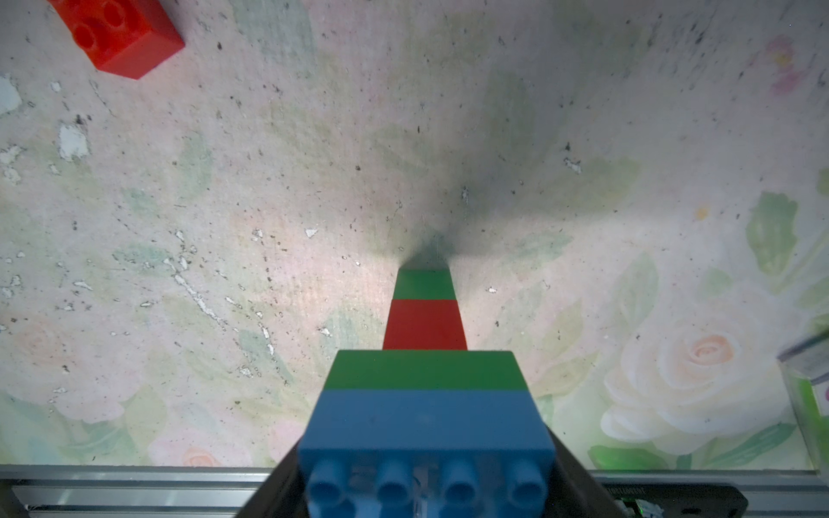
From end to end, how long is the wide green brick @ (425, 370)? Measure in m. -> 0.05 metres
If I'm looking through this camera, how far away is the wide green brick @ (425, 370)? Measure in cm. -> 8 centimetres
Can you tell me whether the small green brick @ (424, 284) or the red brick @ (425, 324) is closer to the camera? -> the red brick
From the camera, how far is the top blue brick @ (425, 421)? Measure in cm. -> 7 centimetres
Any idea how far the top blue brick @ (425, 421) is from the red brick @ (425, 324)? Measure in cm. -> 5 centimetres
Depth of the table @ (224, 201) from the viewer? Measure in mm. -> 166 millimetres
